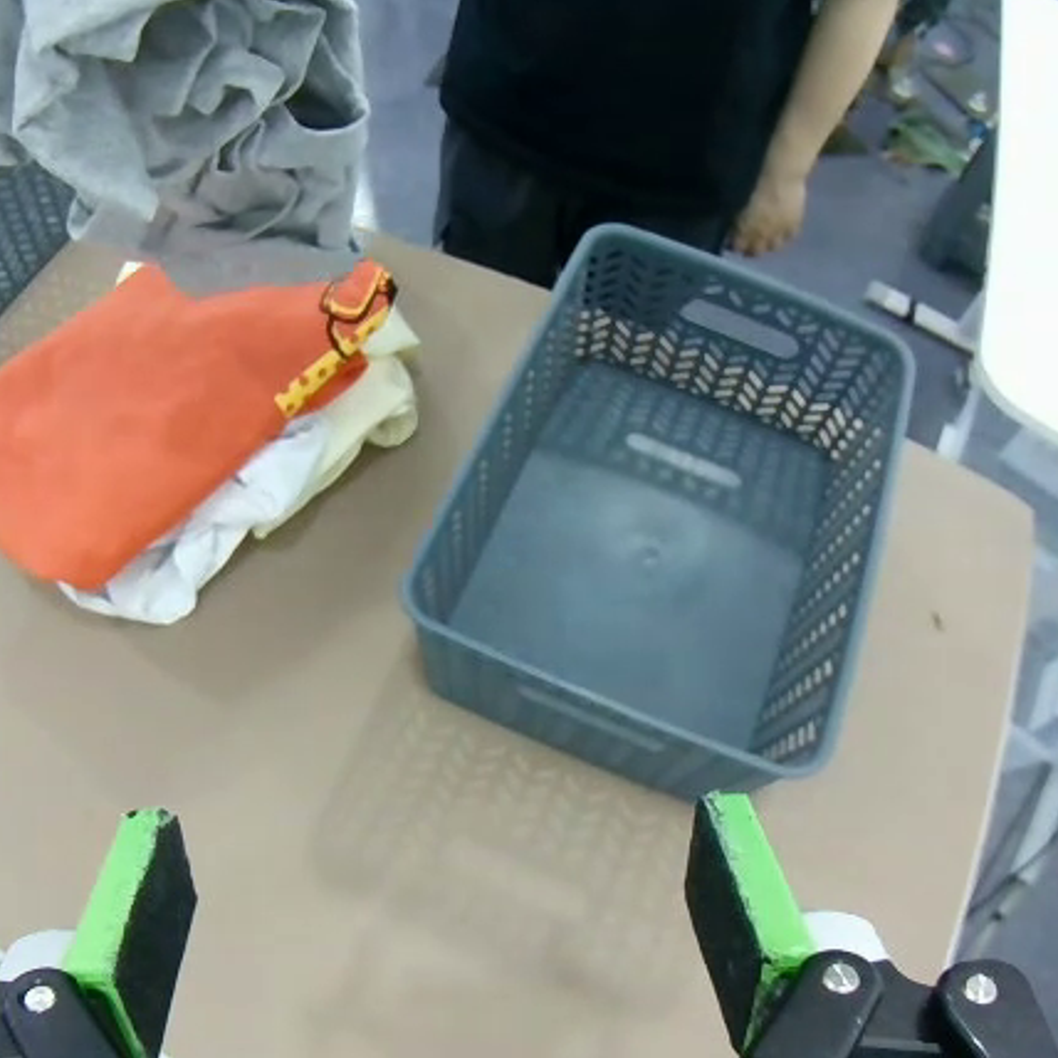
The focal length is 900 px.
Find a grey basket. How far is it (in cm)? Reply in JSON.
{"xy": [639, 582], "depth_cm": 56.8}
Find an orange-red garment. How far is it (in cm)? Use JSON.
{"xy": [122, 418], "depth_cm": 49.2}
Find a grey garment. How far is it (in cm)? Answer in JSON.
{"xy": [194, 105], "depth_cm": 27.2}
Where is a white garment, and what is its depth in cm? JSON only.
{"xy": [156, 587], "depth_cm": 52.8}
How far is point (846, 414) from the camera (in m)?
0.574
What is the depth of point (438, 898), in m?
0.485
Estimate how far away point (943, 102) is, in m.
2.357
